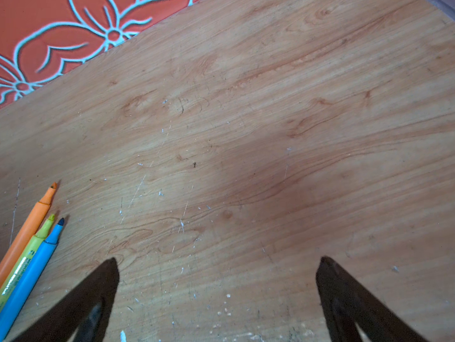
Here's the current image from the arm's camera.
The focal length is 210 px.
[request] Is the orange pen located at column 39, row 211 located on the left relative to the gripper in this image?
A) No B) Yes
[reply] B
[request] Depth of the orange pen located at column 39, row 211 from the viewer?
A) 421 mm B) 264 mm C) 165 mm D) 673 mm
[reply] B
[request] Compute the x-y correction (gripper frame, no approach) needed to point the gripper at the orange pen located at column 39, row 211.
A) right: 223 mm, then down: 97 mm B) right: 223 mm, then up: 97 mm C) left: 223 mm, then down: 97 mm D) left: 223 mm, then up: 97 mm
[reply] C
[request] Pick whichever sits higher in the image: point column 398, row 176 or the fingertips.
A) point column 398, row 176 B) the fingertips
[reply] A
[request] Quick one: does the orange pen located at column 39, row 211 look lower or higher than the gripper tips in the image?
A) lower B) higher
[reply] B
